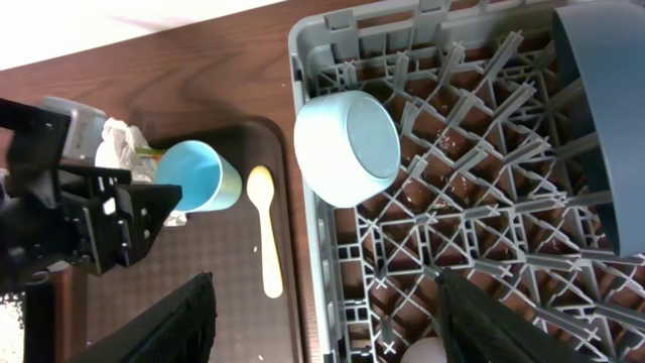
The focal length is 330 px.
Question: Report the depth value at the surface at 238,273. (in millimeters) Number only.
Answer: 401

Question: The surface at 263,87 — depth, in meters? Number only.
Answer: 0.443

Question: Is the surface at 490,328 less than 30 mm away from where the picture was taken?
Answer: No.

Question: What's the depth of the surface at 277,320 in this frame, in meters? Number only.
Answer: 0.384

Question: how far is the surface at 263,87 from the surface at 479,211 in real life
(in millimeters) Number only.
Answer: 308

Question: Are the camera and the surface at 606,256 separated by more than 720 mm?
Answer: No.

